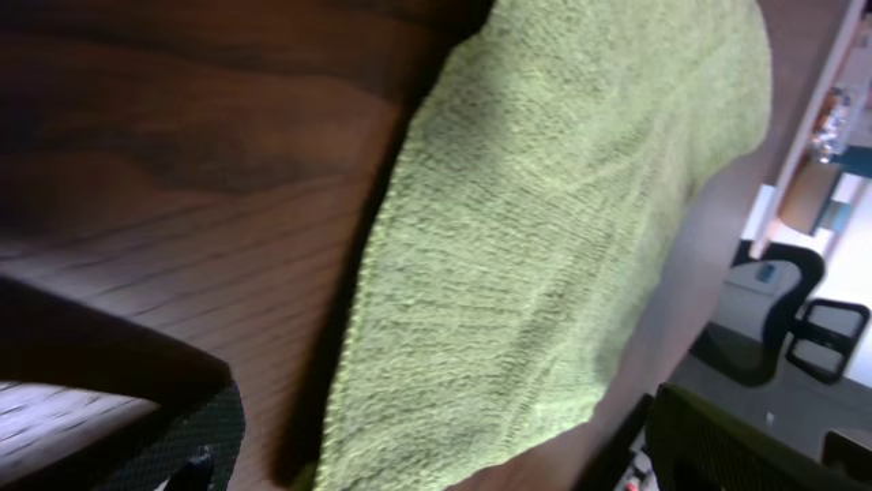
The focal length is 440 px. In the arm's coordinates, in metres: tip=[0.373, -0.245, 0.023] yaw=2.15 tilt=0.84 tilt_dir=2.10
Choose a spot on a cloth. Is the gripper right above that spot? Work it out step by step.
Cloth: at (597, 101)
Going straight down, the gripper lands at: (351, 343)
Gap right in the picture ~ 0.109 m
Gap up in the picture ~ 0.046 m
Picture right, in the arm's axes = (cos(yaw), sin(yaw)) = (cos(2.15), sin(2.15)) = (-0.547, 0.837)
Picture up, in the arm's axes = (-sin(yaw), cos(yaw)) = (-0.837, -0.547)
Move = gap right * picture right + gap up * picture up = 0.109 * (-0.547, 0.837) + 0.046 * (-0.837, -0.547) = (-0.098, 0.066) m
Target = tip + move = (0.373, -0.245) + (-0.098, 0.066) = (0.275, -0.179) m
Length of the move = sqrt((-0.098)**2 + 0.066**2) = 0.118 m
Lined up (within 0.02 m)? 0.118 >= 0.02, so no
